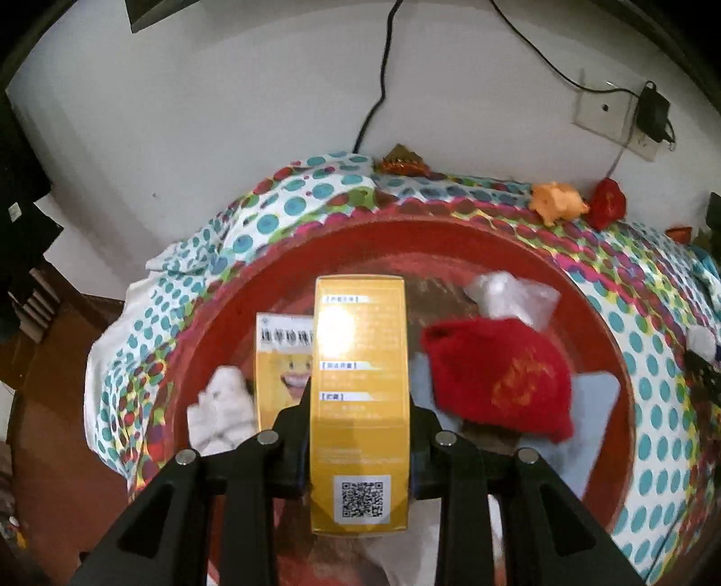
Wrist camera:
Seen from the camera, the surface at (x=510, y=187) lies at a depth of 30.0 cm.
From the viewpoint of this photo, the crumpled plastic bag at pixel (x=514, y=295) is 17.0 cm away.
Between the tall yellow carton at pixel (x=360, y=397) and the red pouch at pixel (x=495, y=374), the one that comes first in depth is the tall yellow carton.
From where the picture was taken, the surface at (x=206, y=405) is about 14.9 cm away.
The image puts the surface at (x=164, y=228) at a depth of 51.9 cm.
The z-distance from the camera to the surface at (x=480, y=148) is 28.6 cm.
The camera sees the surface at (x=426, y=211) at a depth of 27.8 cm.
